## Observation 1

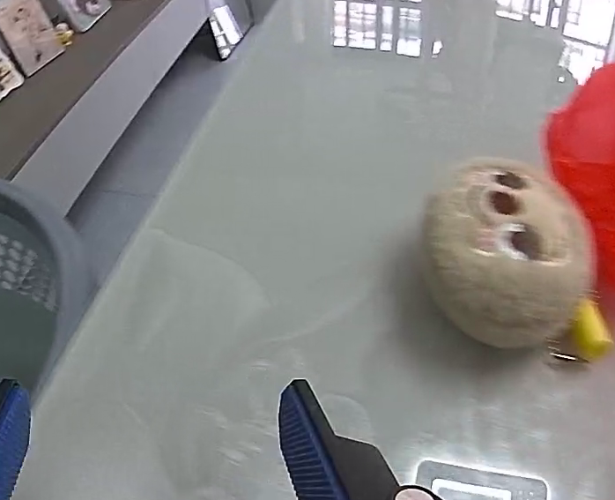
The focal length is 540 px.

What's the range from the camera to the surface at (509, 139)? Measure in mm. Approximately 288 mm.
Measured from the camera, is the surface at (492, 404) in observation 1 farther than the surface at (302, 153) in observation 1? no
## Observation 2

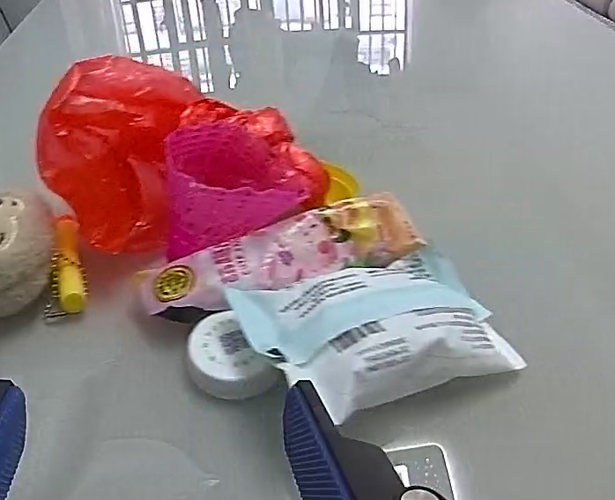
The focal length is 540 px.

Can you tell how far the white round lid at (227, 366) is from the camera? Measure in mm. Maybe 202 mm.
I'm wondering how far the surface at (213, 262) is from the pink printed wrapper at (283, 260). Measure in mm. It's about 30 mm.
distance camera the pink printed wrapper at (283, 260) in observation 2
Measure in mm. Depth: 231 mm.
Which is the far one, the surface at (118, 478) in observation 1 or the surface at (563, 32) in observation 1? It would be the surface at (563, 32) in observation 1.
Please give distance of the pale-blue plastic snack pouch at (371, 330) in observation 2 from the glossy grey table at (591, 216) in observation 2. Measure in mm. My estimate is 207 mm.
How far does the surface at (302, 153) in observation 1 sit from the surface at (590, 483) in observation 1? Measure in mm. They're about 195 mm apart.
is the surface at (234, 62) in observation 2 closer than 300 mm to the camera no
